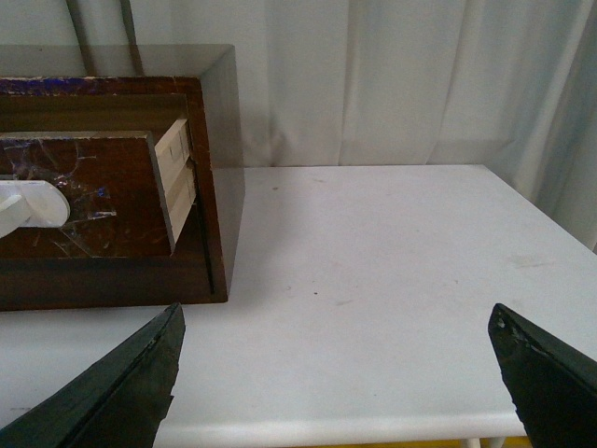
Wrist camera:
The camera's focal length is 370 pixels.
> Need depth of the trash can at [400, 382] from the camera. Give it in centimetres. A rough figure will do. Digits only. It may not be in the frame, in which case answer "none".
none
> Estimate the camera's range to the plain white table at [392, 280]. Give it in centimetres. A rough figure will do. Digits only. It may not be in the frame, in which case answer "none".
41
